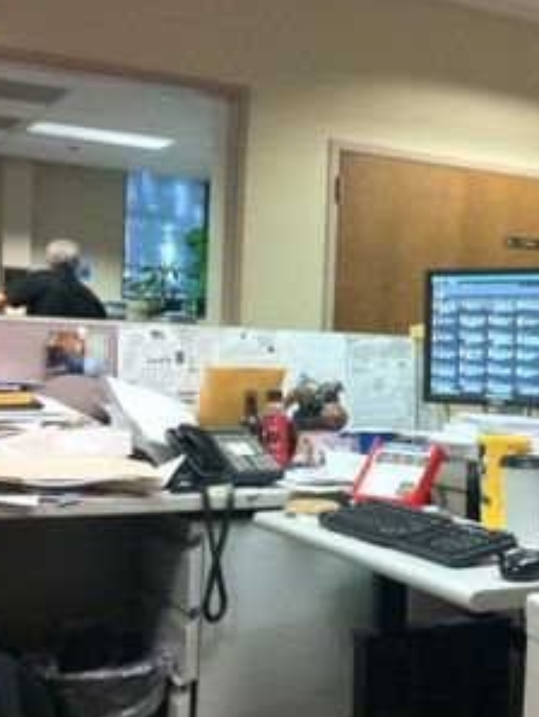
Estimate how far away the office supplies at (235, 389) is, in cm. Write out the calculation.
Edges: (199, 386), (282, 386)
True size across the view ~ 20.2 cm
Size in the image = 282 - 199 = 83 px
Focal length ~ 1020 px
Distance = focal length * true size / size in the image = 1020 * 20.2 / 83 = 248.2 cm
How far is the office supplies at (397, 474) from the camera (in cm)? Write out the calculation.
Edges: (355, 475), (438, 475)
True size across the view ~ 16.7 cm
Size in the image = 438 - 355 = 83 px
Distance = focal length * true size / size in the image = 1020 * 16.7 / 83 = 205.2 cm
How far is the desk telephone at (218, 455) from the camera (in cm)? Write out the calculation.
Edges: (169, 432), (282, 476)
True size across the view ~ 25.6 cm
Size in the image = sqrt((282 - 169)**2 + (476 - 432)**2) = 121 px
Distance = focal length * true size / size in the image = 1020 * 25.6 / 121 = 215.8 cm
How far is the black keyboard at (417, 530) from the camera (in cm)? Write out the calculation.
Edges: (324, 511), (496, 560)
True size across the view ~ 29.4 cm
Size in the image = sqrt((496 - 324)**2 + (560 - 511)**2) = 179 px
Distance = focal length * true size / size in the image = 1020 * 29.4 / 179 = 167.5 cm
